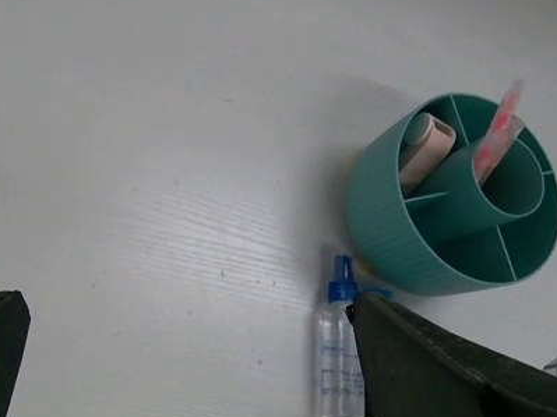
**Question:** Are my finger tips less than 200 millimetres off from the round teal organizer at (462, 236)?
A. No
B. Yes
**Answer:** A. No

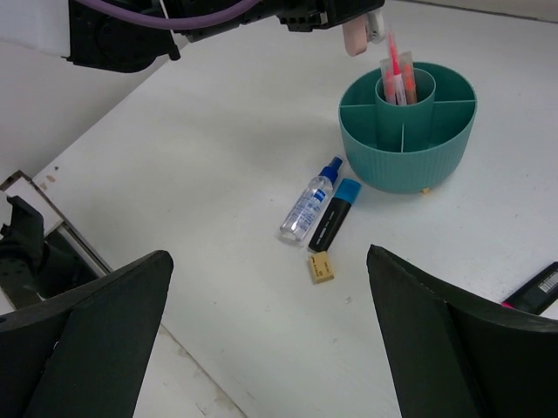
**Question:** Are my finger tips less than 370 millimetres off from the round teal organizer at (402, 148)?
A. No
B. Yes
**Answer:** B. Yes

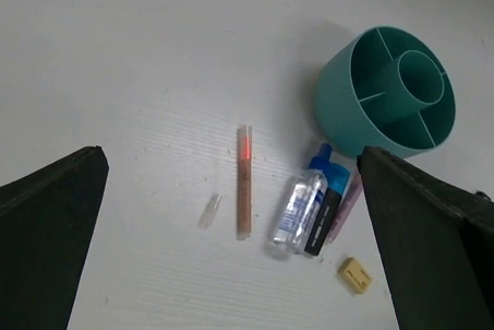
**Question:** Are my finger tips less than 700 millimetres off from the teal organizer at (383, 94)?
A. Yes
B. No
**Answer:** A. Yes

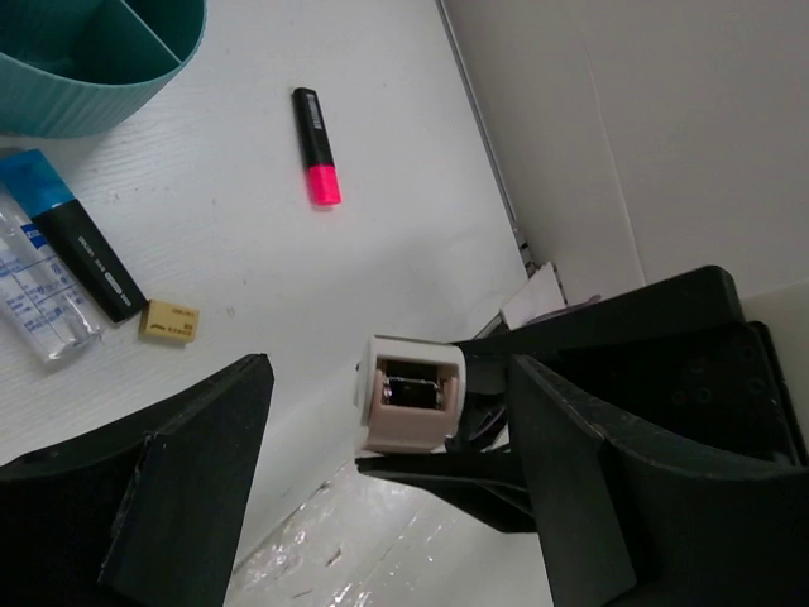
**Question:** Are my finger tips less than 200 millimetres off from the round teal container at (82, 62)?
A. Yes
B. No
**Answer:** B. No

